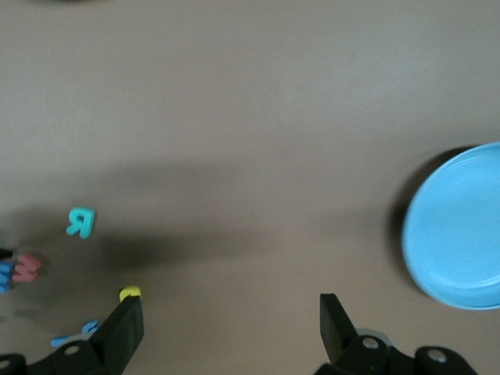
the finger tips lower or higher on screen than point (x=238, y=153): lower
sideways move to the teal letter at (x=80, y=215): left 19 centimetres
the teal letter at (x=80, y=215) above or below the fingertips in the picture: above
